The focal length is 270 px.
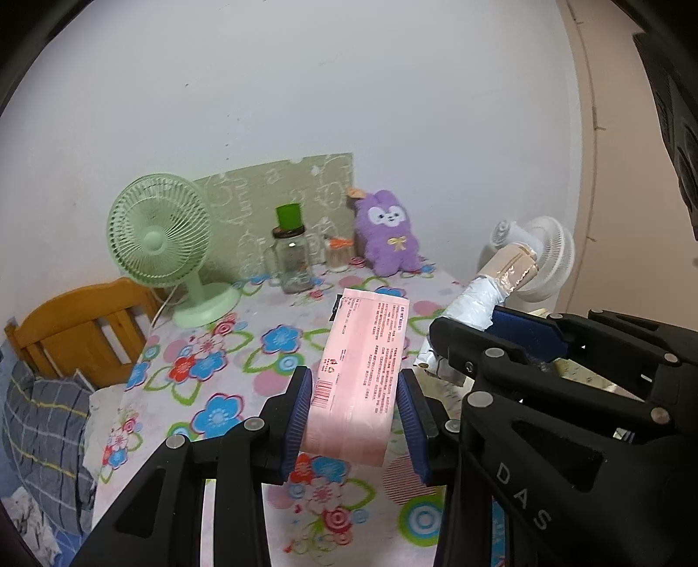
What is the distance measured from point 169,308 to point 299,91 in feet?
2.050

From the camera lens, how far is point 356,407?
0.112 metres

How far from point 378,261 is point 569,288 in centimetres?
108.1

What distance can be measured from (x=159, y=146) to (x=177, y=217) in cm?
29.7

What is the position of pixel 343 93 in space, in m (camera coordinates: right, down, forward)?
(-0.021, -0.514, 0.506)

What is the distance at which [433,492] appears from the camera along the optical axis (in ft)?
0.705

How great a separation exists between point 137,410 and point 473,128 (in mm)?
1052

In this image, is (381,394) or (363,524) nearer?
(381,394)

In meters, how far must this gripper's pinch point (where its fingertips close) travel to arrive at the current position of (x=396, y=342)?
0.028

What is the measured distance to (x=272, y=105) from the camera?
0.480 metres

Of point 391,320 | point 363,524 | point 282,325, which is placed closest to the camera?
point 391,320

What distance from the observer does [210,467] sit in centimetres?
6.2

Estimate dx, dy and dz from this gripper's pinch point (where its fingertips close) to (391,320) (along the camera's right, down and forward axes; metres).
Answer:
(0.021, -0.026, 0.010)

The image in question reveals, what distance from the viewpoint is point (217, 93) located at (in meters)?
0.420

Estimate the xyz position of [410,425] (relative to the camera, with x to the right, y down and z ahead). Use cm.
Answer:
(2.0, 4.2, 8.5)

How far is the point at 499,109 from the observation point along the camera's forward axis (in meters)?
0.602

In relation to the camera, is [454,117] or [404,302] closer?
[404,302]

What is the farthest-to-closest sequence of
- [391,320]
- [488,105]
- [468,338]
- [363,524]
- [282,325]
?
[488,105] → [282,325] → [363,524] → [391,320] → [468,338]

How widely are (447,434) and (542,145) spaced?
1.139 meters

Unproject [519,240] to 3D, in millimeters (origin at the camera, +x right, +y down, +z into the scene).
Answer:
(486, -184, 655)

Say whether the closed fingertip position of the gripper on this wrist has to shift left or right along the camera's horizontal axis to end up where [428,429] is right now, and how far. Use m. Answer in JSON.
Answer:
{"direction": "right", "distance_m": 0.023}

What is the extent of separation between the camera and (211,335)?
472 millimetres

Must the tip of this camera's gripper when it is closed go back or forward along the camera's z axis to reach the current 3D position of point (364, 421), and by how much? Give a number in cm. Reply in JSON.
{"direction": "back", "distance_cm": 2.2}

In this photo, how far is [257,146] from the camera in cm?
52.4

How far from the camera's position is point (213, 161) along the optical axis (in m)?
0.507

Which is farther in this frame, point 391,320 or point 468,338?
point 391,320

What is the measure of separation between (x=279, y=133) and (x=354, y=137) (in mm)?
183
